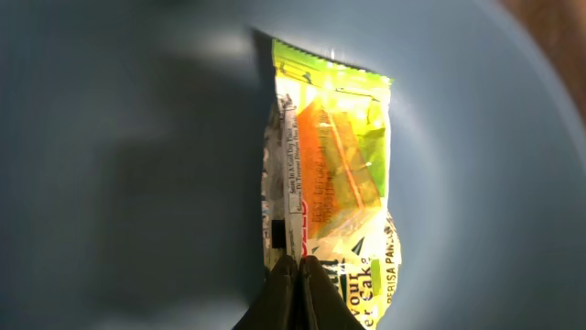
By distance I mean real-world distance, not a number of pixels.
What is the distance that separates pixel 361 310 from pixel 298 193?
0.048m

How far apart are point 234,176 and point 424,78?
9.0 centimetres

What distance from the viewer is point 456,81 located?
12.6 cm

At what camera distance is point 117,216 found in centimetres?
11.0

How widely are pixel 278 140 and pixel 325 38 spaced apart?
5.0cm

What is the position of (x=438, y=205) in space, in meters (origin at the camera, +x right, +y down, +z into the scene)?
(0.064, 0.018, 0.134)

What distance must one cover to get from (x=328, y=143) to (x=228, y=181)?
0.041m

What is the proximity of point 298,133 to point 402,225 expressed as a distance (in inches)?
2.52

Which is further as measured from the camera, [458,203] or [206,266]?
[458,203]

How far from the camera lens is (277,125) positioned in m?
0.109

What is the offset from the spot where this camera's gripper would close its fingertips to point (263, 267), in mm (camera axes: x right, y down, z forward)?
(-11, 5, 19)

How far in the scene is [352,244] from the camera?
4.34 inches

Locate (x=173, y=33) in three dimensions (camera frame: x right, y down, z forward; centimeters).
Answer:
(-4.6, -4.9, 11.1)

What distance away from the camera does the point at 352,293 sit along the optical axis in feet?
0.353

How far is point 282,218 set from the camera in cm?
10.6

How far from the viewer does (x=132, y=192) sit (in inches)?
4.39

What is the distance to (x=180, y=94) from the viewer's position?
0.117 meters

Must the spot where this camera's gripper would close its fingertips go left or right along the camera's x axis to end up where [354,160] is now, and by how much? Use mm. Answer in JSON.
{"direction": "right", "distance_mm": 24}

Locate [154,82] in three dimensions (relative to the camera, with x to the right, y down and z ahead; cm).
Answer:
(-5.4, -3.2, 11.4)

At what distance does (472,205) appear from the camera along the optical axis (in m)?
0.133

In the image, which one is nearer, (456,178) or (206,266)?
(206,266)

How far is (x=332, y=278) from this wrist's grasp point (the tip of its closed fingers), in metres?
0.019

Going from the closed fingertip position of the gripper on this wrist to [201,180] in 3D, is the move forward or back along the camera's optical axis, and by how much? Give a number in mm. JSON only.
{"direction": "forward", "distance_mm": 21}

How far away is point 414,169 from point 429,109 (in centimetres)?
2.7
